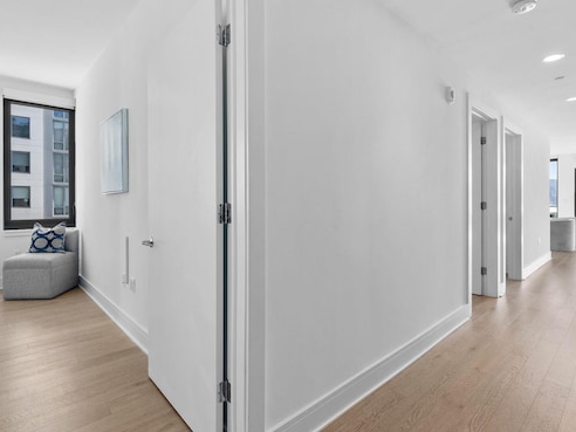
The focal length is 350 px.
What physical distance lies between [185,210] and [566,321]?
11.8 ft

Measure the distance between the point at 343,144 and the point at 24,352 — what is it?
8.96 feet

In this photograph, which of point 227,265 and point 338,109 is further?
point 338,109

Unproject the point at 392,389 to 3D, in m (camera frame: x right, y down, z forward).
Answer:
(0.64, 1.06, 2.15)

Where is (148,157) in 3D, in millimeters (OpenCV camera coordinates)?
(-933, -392, 2306)

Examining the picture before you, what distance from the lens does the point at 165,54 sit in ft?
6.46

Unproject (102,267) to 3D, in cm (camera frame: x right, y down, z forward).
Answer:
(-190, 52, 358)

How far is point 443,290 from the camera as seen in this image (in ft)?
9.67

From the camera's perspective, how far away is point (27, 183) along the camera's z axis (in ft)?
15.8

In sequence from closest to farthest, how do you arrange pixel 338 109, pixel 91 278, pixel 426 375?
pixel 338 109
pixel 426 375
pixel 91 278

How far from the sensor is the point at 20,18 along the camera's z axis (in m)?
2.94

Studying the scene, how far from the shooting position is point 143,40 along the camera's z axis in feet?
8.54

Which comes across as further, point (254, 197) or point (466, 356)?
point (466, 356)

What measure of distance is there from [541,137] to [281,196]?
643 cm

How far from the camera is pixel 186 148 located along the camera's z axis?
1750mm

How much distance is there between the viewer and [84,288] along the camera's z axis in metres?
4.23

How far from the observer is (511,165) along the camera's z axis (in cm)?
492

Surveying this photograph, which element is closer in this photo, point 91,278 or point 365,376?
point 365,376

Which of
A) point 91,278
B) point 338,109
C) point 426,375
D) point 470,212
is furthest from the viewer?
point 91,278

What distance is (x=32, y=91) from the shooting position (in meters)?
4.55

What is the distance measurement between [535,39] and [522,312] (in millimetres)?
2559

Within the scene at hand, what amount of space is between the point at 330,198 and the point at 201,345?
3.18 ft

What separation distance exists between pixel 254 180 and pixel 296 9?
2.94 feet
